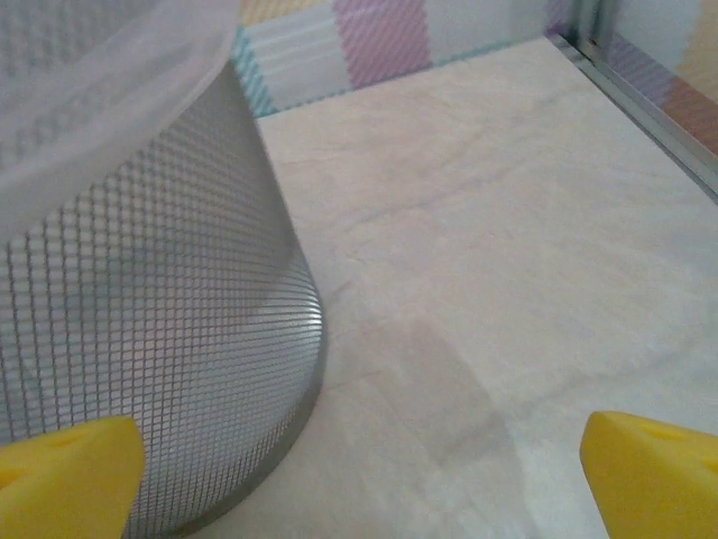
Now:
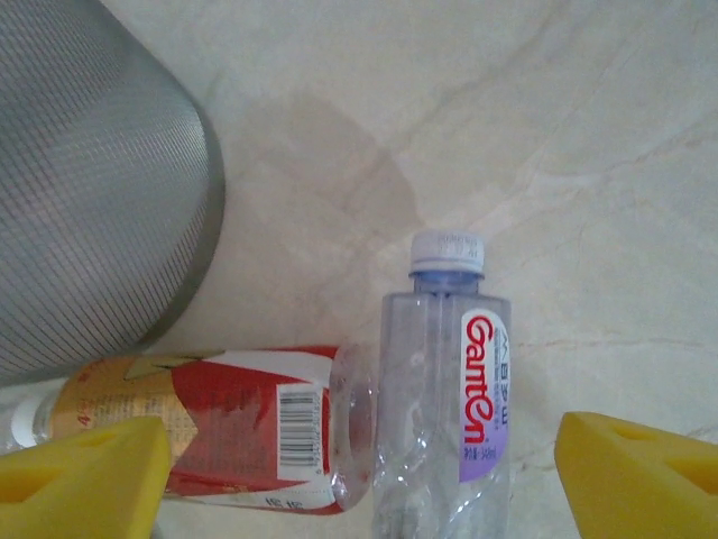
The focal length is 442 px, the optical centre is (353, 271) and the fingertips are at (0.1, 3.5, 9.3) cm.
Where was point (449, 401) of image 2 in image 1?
out of view
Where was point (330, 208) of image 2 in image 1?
[424, 456]
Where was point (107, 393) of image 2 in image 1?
out of view
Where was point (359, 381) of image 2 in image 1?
out of view
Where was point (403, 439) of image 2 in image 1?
out of view
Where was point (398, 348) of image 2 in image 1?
out of view
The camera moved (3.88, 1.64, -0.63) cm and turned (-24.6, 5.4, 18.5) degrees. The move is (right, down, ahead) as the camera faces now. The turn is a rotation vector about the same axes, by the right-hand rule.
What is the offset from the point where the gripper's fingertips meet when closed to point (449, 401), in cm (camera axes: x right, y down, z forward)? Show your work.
Match in image 1: out of view, so can't triangulate
Depth by eye ≈ 16.5 cm
Right of the camera = (x − centre x) × depth ÷ focal length = (449 − 353) × 16.5 ÷ 442 = 3.6 cm
Down from the camera = (y − centre y) × depth ÷ focal length = (401 − 271) × 16.5 ÷ 442 = 4.9 cm
Offset = (right, down, depth) − fingertips = (3.6, 4.9, 16.5) − (0.1, 3.5, 9.3) = (3.5, 1.4, 7.2) cm
Between the fingers? no
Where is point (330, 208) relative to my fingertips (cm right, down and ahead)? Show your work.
Match in image 1: (424, 456)
Lens distortion: small
Corrected for the turn = (424, 456) rotated by (24.6, -5.4, -18.5) degrees = (400, 236)
Parallax in x = 400 − 330 = 70 px
Pixels from centre = 400 − 353 = 47 px
Depth = (focal length × move right − pixels from centre × move ahead) ÷ parallax = (442 × 3.88 − 47 × (-0.63)) ÷ 70 = (1714.96 − (-29.61)) ÷ 70 = 1744.57 ÷ 70 = 24.9 cm
Right of the camera = (x − centre x) × depth ÷ focal length = (330 − 353) × 24.9 ÷ 442 = -1.3 cm
Down from the camera = (y − centre y) × depth ÷ focal length = (208 − 271) × 24.9 ÷ 442 = -3.5 cm
Offset = (right, down, depth) − fingertips = (-1.3, -3.5, 24.9) − (0.1, 3.5, 9.3) = (-1.4, -7.0, 15.6) cm
Between the fingers? no
